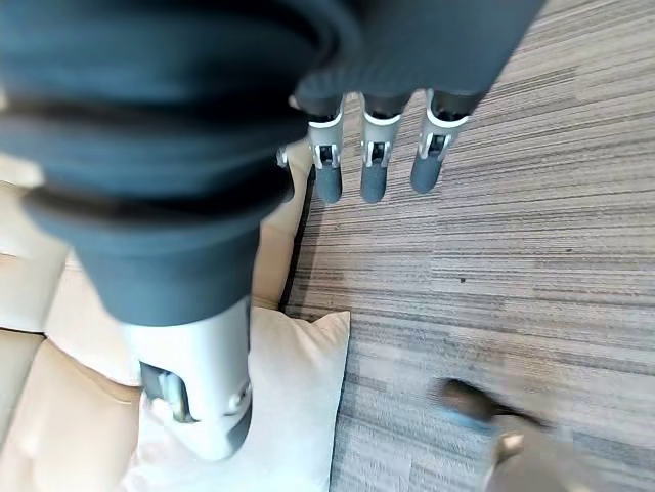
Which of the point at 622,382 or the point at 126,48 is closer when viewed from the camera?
the point at 126,48

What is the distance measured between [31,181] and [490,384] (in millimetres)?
1238

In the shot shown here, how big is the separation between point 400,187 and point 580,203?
33.8cm

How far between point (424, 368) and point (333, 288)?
278 millimetres

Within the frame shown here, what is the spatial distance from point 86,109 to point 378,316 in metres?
0.705

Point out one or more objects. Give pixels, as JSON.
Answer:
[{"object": "white cushion", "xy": [281, 395]}]

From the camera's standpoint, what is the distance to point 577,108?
59.1 centimetres

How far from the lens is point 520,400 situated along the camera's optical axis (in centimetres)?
53.5

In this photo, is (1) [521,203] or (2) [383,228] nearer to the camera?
(1) [521,203]

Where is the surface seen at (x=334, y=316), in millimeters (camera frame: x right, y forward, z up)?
(49, 755, -129)

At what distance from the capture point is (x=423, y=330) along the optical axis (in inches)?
25.61

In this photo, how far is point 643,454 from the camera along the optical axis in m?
0.441

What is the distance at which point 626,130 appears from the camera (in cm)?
54.1

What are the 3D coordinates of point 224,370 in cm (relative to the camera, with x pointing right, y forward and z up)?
(-2.1, 7.5, -2.6)

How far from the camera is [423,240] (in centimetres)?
69.9

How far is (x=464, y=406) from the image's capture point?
570mm

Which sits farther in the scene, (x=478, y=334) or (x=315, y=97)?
(x=478, y=334)

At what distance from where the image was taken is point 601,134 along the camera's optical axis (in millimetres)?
560
